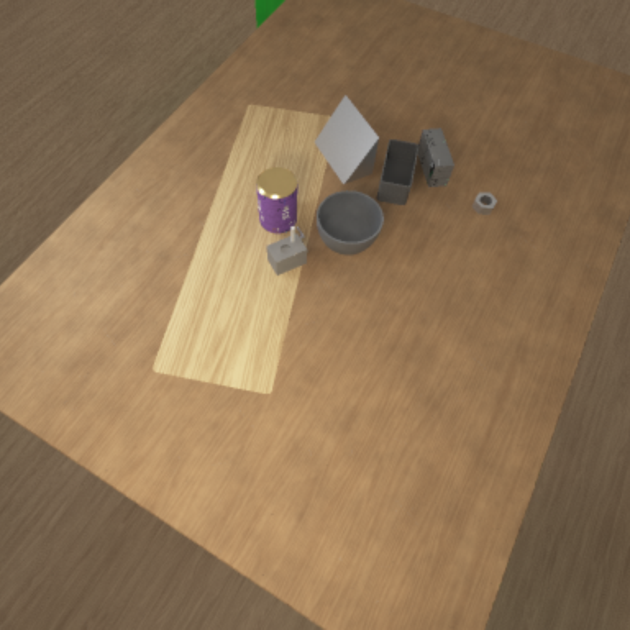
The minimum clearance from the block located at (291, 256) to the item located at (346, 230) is 0.040 m.
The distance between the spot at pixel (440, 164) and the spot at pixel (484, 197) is 0.113 m.
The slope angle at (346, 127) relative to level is 55 degrees.
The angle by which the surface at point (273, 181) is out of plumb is 90 degrees.
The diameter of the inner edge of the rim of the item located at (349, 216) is 0.117 m.
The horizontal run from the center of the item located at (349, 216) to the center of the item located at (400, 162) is 0.171 m.
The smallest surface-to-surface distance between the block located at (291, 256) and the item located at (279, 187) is 0.038 m.
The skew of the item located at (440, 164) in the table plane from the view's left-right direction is 82 degrees.
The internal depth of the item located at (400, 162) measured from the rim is 0.052 m.
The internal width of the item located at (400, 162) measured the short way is 0.056 m.
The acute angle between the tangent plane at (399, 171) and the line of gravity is 90 degrees.
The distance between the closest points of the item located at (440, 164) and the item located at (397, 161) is 0.017 m.
